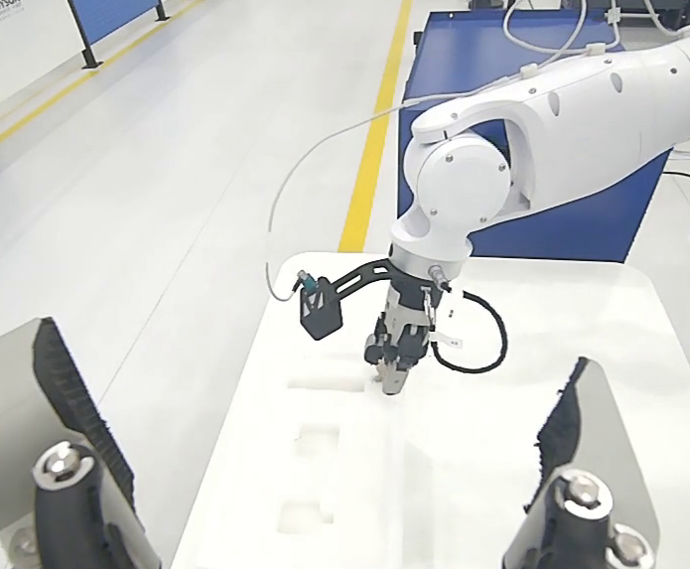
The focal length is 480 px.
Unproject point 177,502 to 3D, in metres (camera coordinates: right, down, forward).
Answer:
(-0.423, 0.548, 1.126)

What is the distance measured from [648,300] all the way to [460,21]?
0.811 m

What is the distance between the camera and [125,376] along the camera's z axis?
4.765ft

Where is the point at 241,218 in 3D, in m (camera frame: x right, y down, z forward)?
(-0.448, -0.282, 2.087)

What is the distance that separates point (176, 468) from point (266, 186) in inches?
56.79

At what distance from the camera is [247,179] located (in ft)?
7.722

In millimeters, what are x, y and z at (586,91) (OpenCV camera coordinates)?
(186, -148, 383)

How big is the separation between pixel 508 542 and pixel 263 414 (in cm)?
30.2

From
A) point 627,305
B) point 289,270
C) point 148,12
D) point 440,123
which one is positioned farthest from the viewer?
point 148,12

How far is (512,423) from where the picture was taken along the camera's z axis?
0.572 meters

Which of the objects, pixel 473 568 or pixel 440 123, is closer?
pixel 440 123

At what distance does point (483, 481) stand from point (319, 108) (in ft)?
8.975

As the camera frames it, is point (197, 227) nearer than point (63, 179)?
Yes

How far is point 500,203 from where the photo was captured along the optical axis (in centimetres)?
41.4

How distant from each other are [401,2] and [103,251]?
154.08 inches

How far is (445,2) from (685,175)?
10.265 feet

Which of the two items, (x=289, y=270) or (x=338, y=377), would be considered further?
(x=289, y=270)

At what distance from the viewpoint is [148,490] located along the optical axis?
1156 millimetres

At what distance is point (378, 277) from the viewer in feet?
1.531

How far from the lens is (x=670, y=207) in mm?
1985

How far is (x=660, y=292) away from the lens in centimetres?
161.0

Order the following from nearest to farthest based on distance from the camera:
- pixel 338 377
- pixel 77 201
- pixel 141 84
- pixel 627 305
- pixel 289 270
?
pixel 338 377 → pixel 627 305 → pixel 289 270 → pixel 77 201 → pixel 141 84

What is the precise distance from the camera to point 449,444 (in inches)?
21.77
